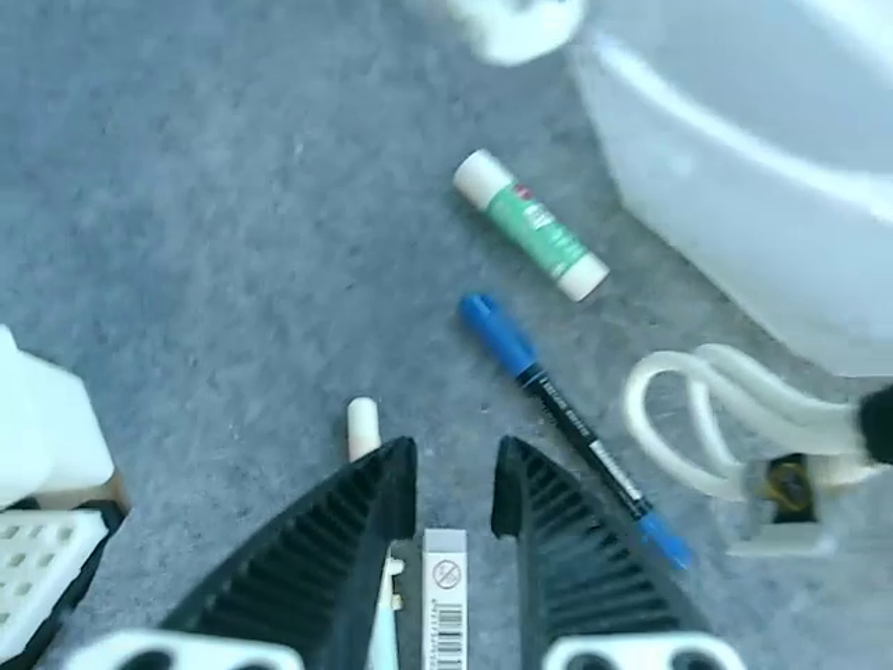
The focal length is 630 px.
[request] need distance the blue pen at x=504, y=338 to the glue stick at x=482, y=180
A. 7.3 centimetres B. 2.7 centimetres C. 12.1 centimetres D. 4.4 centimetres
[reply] A. 7.3 centimetres
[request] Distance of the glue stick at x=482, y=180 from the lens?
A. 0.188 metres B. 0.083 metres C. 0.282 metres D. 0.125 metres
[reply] C. 0.282 metres
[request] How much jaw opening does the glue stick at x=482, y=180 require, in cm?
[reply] 2.0 centimetres
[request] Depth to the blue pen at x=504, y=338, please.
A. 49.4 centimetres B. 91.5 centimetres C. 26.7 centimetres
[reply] C. 26.7 centimetres
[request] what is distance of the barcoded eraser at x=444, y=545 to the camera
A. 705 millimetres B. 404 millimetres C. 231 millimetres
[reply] C. 231 millimetres
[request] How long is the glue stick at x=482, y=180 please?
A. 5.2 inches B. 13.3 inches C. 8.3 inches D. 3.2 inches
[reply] D. 3.2 inches
